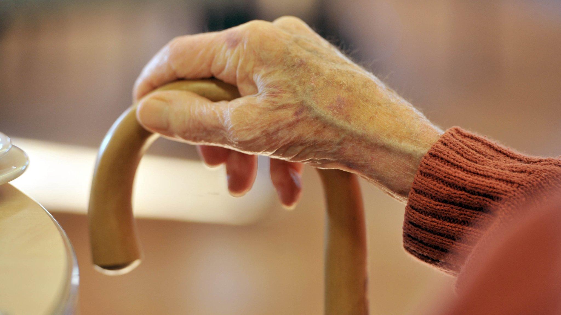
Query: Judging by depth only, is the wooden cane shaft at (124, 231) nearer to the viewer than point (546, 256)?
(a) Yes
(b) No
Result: (b)
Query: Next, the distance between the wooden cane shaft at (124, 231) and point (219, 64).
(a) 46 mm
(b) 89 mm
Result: (b)
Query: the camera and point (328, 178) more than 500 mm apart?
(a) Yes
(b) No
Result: (b)
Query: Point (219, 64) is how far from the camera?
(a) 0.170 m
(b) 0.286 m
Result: (b)
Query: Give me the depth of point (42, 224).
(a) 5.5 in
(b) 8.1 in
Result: (b)
